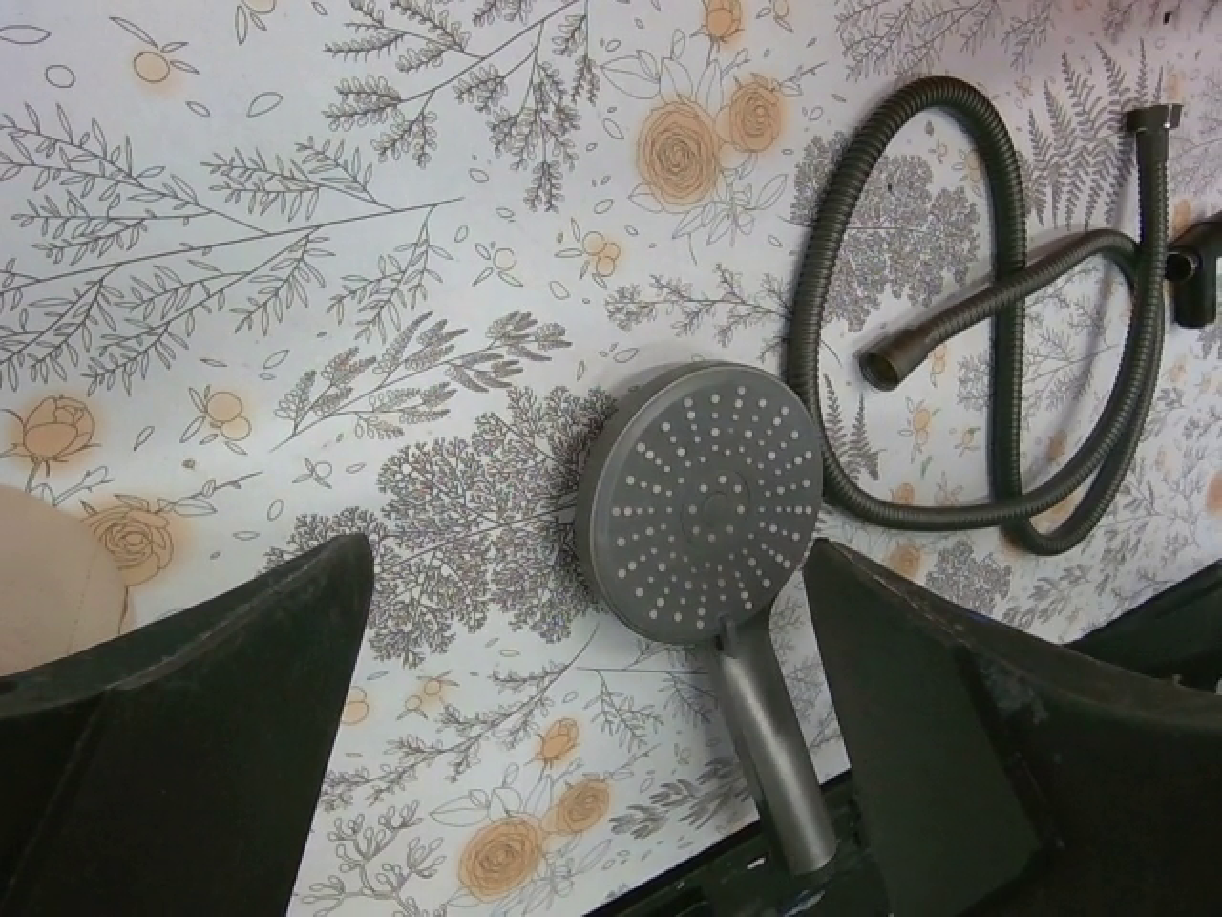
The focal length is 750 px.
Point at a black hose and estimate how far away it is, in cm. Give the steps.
Pixel: (888, 362)
Edges: (953, 527), (1002, 123)
Span in the image = sqrt((1002 - 953)^2 + (527 - 123)^2) = 407 px
Physical span: about 20.3 cm
Distance from the camera = focal length * physical span / span in the image = 750 * 20.3 / 407 = 37.4 cm
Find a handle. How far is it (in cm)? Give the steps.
Pixel: (745, 667)
Edges: (740, 757), (802, 738)
Span in the image = sqrt((802 - 740)^2 + (757 - 738)^2) = 65 px
Physical span: about 3.0 cm
Distance from the camera = focal length * physical span / span in the image = 750 * 3.0 / 65 = 34.6 cm
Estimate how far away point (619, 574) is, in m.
0.292
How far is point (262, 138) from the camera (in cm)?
22.5
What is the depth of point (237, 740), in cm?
9.7
